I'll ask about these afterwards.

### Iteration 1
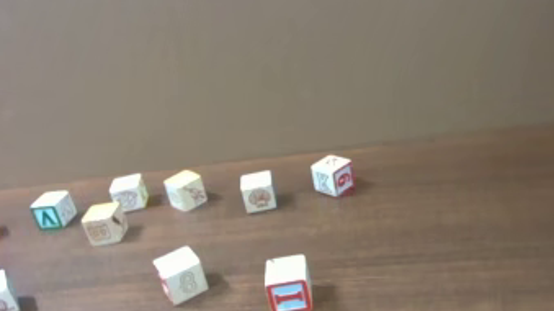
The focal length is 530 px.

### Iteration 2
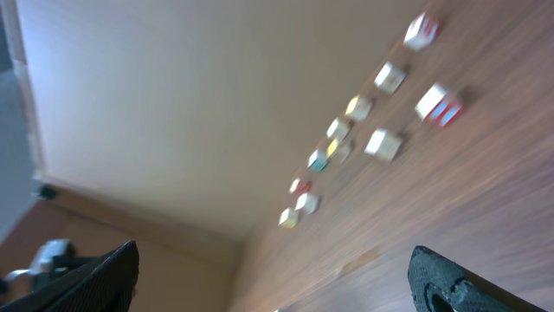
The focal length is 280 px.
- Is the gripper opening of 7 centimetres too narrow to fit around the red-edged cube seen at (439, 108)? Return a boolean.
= false
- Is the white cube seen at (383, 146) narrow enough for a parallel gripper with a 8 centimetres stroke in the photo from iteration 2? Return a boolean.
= true
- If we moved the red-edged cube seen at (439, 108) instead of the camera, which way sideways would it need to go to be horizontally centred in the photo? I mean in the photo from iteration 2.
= left
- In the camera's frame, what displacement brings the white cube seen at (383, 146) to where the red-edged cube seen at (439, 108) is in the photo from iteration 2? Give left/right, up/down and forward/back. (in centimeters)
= 3.0 to the right, then 3.8 up, then 7.7 back
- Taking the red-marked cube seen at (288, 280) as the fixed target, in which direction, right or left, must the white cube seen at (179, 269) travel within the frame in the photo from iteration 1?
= right
